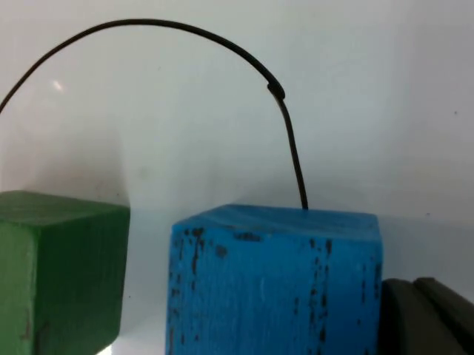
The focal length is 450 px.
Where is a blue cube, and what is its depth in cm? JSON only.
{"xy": [269, 280], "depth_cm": 9.8}
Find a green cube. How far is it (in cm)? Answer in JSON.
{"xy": [63, 245], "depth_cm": 13.0}
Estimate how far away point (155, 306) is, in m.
0.167
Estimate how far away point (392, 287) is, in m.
0.113
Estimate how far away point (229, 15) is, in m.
0.156
